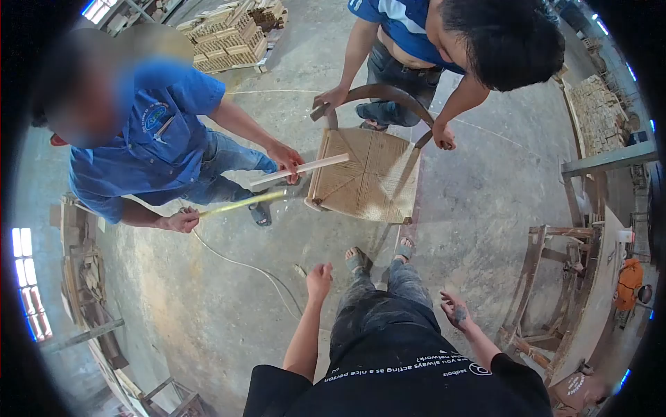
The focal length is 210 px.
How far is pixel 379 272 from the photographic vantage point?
1441 millimetres

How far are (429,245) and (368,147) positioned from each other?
2.856 ft

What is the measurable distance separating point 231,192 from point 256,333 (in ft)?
4.132

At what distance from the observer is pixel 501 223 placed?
1.402 m

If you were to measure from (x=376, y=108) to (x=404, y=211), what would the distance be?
63.6 centimetres

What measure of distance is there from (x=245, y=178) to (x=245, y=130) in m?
1.029

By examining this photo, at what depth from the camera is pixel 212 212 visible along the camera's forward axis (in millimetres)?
555

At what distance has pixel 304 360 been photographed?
420mm

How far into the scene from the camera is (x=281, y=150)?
61.6 cm

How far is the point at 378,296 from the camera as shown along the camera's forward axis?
0.587 meters

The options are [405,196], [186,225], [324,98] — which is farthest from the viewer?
[405,196]

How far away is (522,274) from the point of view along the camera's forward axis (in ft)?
4.546

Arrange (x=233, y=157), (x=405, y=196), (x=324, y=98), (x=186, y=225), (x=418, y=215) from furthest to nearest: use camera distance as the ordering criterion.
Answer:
(x=418, y=215) → (x=405, y=196) → (x=233, y=157) → (x=324, y=98) → (x=186, y=225)

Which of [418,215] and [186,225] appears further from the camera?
[418,215]

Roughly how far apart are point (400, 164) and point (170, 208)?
206.7 centimetres

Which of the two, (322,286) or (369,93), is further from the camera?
(369,93)

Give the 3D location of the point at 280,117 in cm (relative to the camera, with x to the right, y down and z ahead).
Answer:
(-44.9, -78.0, 145.6)

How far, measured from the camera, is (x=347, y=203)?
99.3cm

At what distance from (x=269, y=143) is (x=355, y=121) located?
3.224 feet

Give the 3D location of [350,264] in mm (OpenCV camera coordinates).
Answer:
(74, 303, 1406)

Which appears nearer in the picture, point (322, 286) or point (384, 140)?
point (322, 286)

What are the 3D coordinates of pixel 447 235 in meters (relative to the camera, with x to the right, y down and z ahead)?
(0.794, 0.122, 1.423)

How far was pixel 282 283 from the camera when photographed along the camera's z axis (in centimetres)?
148.8
